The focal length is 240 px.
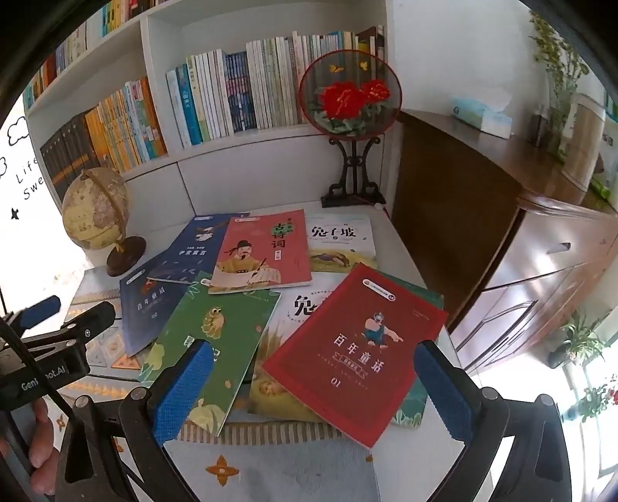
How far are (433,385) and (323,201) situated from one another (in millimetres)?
511

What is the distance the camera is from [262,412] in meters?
0.245

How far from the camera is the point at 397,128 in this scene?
0.428m

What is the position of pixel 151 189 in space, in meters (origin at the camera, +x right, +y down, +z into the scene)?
(-0.396, -0.207, 0.467)

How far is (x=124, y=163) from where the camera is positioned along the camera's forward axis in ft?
1.397

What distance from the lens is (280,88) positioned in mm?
393

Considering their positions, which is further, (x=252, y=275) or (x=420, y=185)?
(x=420, y=185)

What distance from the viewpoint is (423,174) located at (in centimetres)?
39.0

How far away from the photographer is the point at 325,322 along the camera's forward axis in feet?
1.023

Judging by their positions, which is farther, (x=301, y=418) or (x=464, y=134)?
(x=464, y=134)

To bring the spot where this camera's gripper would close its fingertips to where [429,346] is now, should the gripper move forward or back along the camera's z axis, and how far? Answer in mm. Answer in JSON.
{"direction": "back", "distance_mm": 36}

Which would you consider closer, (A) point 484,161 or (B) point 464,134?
(A) point 484,161

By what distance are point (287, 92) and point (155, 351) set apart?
0.555 meters

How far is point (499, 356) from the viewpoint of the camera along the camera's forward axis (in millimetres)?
704

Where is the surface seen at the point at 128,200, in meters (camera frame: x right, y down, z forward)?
(-0.405, -0.160, 0.393)

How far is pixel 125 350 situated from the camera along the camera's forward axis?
1.017 feet

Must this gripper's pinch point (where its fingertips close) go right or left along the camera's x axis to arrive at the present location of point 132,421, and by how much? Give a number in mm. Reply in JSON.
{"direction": "left", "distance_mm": 57}

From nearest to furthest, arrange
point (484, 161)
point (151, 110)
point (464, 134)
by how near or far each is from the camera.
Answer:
point (484, 161), point (464, 134), point (151, 110)

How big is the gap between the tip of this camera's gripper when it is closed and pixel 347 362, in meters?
0.169

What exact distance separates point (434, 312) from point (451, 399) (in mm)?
281

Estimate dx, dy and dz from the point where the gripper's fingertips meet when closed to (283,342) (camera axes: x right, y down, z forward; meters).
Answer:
(-0.038, 0.054, 0.173)

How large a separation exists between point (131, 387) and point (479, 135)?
2.374 ft

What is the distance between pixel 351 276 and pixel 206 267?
0.257 meters

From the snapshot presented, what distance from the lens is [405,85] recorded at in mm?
358

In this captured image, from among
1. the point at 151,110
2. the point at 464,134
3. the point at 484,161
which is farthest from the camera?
the point at 151,110

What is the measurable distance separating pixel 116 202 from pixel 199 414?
0.421 m

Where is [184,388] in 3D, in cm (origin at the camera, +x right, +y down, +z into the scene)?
(-4.9, 4.5, 7.5)
